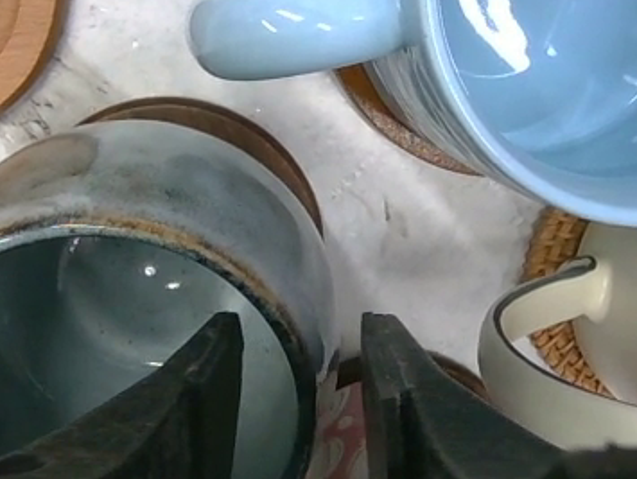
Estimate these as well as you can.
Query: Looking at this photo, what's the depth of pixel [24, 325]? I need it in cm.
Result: 18.3 cm.
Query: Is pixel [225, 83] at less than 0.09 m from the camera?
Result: No.
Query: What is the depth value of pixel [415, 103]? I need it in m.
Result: 0.145 m.
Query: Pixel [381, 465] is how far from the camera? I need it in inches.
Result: 4.7 in.
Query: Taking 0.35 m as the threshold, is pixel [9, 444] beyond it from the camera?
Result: No.
